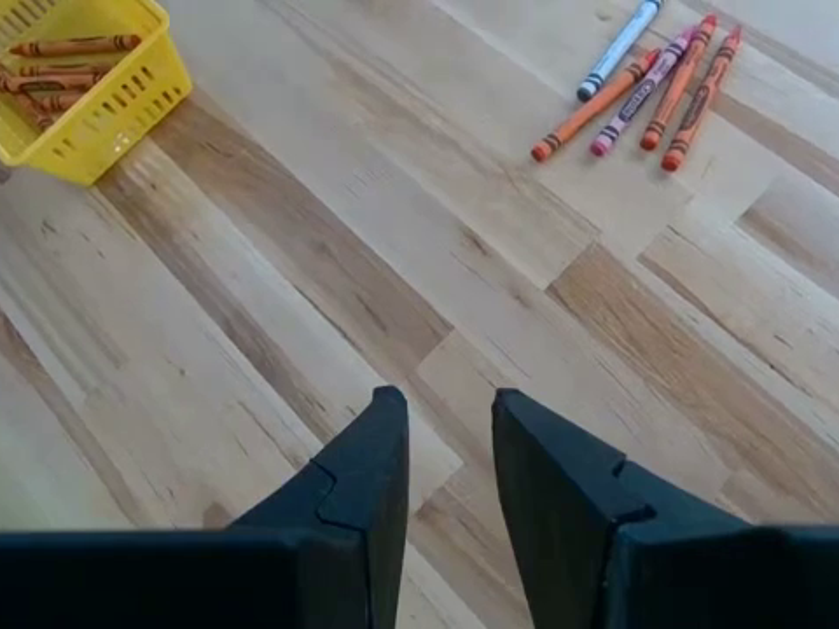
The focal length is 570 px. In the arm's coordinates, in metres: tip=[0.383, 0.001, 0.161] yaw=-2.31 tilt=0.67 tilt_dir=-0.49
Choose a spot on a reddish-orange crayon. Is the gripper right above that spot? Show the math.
Reddish-orange crayon: pixel (628, 77)
Going straight down, the gripper lands at: (496, 451)
Offset right in the picture ≈ 0.079 m
Offset up in the picture ≈ 0.194 m
Picture right, in the arm's axes = (cos(yaw), sin(yaw)) = (cos(-2.31), sin(-2.31)) = (-0.674, -0.739)
Picture up, in the arm's axes = (-sin(yaw), cos(yaw)) = (0.739, -0.674)
Move = offset right × picture right + offset up × picture up = 0.079 × (-0.674, -0.739) + 0.194 × (0.739, -0.674) = (0.090, -0.189) m
Target = tip + move = (0.383, 0.001) + (0.090, -0.189) = (0.473, -0.188) m
Length of the move = √(0.090² + (-0.189)²) = 0.209 m
Lined up (within 0.02 m)? 0.209 ≥ 0.02, so no
